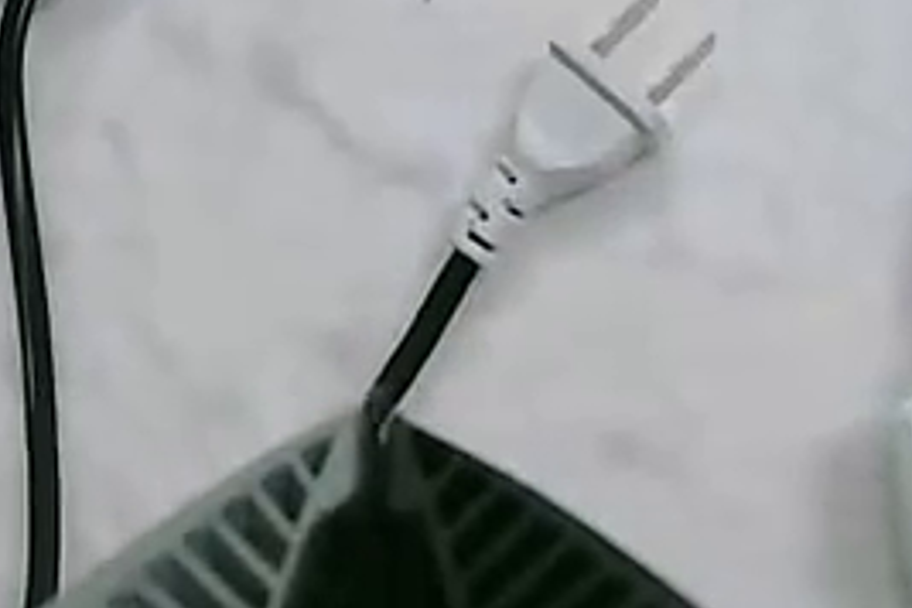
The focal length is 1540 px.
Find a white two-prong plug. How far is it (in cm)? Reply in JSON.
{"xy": [589, 124], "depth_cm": 24.5}
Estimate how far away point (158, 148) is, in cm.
27.2
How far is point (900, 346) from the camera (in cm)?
23.4
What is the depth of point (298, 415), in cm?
25.4
